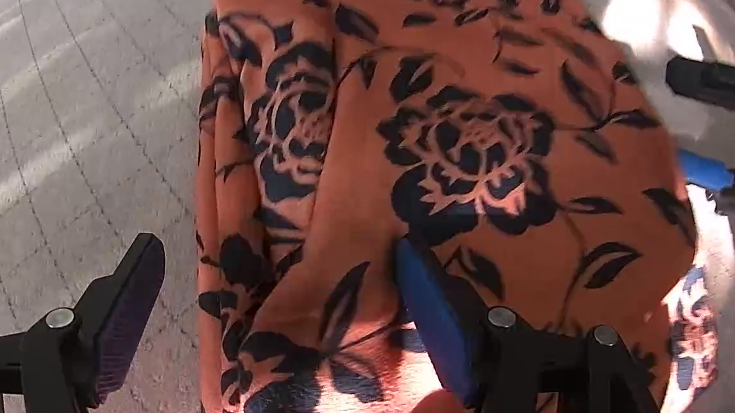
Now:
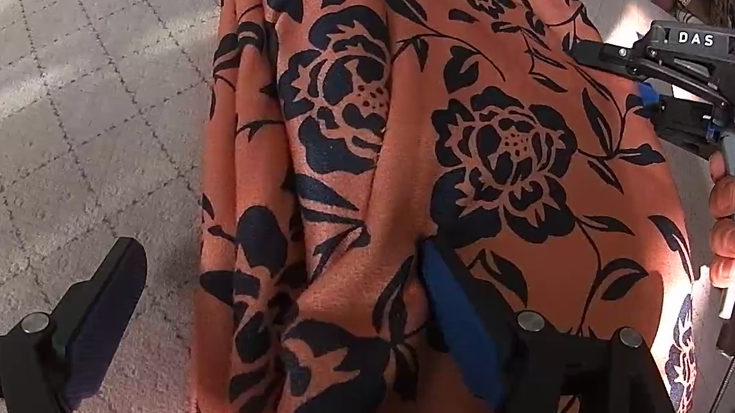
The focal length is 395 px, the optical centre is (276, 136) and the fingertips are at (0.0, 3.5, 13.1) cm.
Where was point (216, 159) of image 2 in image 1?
[203, 199]
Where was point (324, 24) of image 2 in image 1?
[276, 65]
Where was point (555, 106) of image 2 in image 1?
[525, 90]
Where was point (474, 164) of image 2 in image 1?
[436, 159]
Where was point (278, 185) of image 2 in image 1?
[249, 215]
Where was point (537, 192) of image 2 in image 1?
[518, 177]
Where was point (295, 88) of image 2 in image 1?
[257, 130]
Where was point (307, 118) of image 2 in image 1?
[265, 156]
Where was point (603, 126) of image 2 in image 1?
[587, 96]
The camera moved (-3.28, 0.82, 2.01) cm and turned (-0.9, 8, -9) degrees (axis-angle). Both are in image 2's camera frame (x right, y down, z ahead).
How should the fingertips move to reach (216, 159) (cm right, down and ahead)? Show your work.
In image 1: (203, 199)
Lens distortion: small
Corrected for the turn = (203, 199) rotated by (0.9, -8, 9) degrees = (136, 178)
Shift in x = 136 - 216 = -80 px
Pixels from centre = 136 - 276 = -140 px
Depth = (focal length × move right - pixels from centre × move ahead) / shift = (395 × (-3.28) - (-140) × 2.01) / (-80) = (-1295.6 - (-281.4)) / (-80) = -1014.2 / (-80) = 12.7 cm
Right of the camera = (x - centre x) × depth / focal length = (216 - 276) × 12.7 / 395 = -1.9 cm
Down from the camera = (y - centre y) × depth / focal length = (159 - 136) × 12.7 / 395 = 0.7 cm
Offset = (right, down, depth) - fingertips = (-1.9, 0.7, 12.7) - (0.0, 3.5, 13.1) = (-1.9, -2.8, -0.4) cm
Is that point where the fingertips would close? no
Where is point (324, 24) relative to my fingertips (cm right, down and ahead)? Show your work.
In image 1: (276, 65)
Lens distortion: small
Corrected for the turn = (276, 65) rotated by (0.9, -8, 9) degrees = (232, 55)
Shift in x = 232 - 324 = -92 px
Pixels from centre = 232 - 276 = -44 px
Depth = (focal length × move right - pixels from centre × move ahead) / shift = (395 × (-3.28) - (-44) × 2.01) / (-92) = (-1295.6 - (-88.44)) / (-92) = -1207.16 / (-92) = 13.1 cm
Right of the camera ≈ 1.7 cm
Down from the camera ≈ -3.9 cm
Offset = (right, down, depth) - fingertips = (1.7, -3.9, 13.1) - (0.0, 3.5, 13.1) = (1.7, -7.4, 0.0) cm
Is that point where the fingertips would close? no
